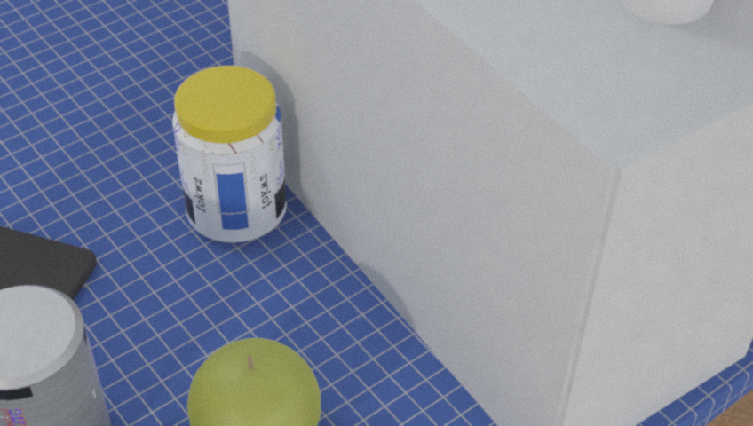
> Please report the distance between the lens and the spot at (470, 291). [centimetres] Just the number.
69.2
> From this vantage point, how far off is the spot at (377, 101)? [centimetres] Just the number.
69.4
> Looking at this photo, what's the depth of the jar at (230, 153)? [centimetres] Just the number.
77.3
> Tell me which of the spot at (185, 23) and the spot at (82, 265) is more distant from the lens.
spot at (185, 23)
